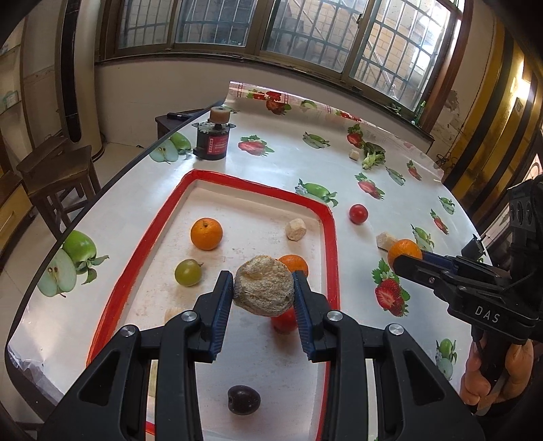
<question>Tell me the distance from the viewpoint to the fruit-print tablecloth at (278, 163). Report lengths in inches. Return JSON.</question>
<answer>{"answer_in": 15.5}</answer>
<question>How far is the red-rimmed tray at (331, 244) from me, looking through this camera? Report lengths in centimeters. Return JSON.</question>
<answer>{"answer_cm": 24.9}</answer>
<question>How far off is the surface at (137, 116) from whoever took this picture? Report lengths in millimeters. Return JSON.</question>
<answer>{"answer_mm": 1378}</answer>
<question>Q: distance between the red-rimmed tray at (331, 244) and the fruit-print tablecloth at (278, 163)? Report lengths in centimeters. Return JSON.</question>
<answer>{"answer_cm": 21.0}</answer>
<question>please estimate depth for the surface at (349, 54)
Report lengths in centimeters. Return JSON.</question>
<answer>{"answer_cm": 94.2}</answer>
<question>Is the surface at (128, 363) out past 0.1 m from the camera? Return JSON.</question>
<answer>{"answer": false}</answer>
